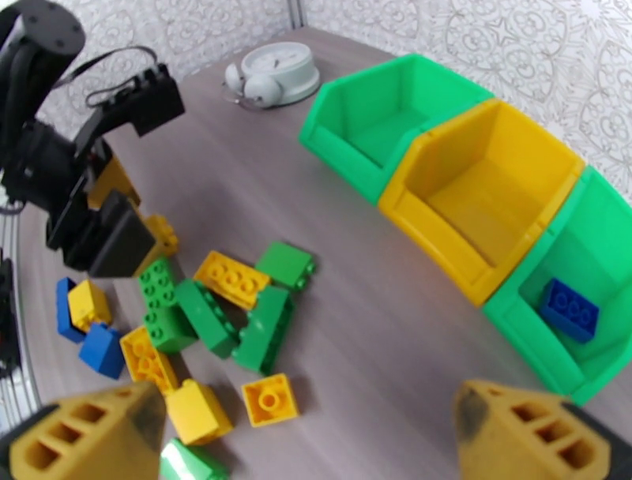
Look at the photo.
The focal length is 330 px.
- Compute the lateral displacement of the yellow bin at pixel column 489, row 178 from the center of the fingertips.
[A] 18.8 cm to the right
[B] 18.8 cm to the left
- [A] 18.8 cm to the right
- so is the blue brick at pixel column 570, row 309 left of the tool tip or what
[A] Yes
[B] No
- [B] No
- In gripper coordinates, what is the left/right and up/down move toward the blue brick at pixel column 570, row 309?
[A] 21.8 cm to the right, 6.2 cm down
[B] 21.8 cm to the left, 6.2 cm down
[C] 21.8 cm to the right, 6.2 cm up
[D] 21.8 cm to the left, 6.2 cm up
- [A] 21.8 cm to the right, 6.2 cm down
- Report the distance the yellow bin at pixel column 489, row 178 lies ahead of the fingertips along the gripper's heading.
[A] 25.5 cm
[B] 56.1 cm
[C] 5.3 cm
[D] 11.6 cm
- [A] 25.5 cm
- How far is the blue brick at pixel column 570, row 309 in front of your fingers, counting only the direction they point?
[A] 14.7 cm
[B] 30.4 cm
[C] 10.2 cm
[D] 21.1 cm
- [C] 10.2 cm
